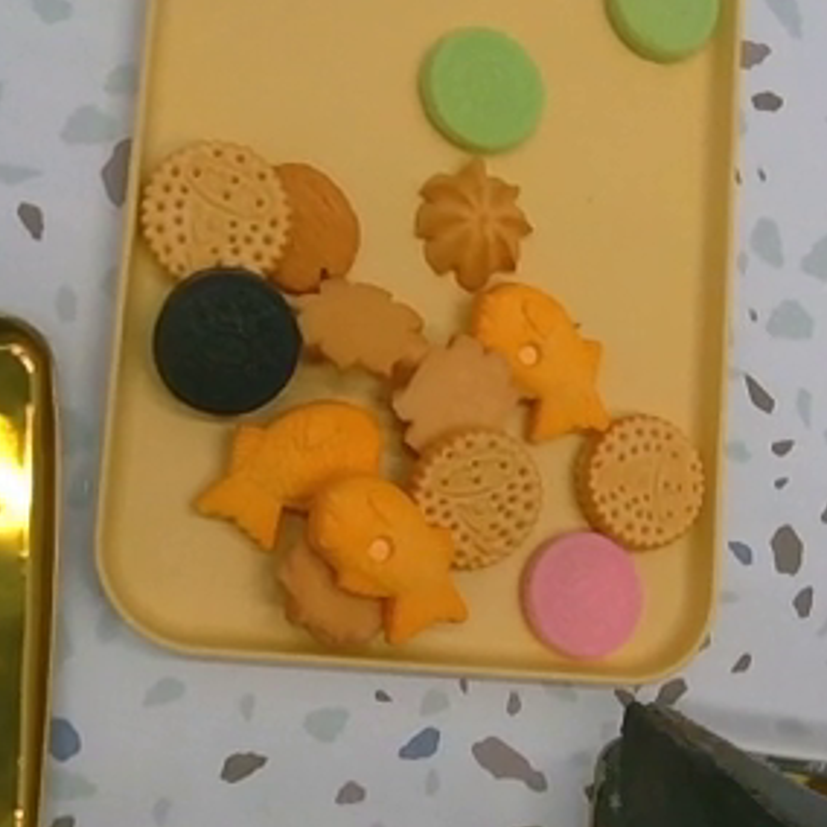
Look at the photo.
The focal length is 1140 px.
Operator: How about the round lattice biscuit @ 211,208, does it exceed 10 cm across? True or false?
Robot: False.
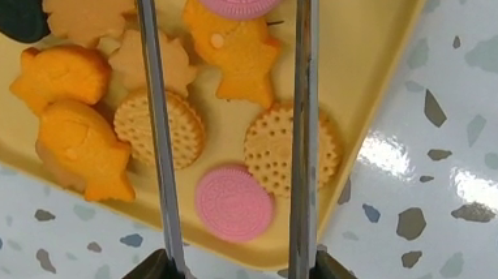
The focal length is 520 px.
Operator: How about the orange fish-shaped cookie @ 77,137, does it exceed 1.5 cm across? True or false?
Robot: True.
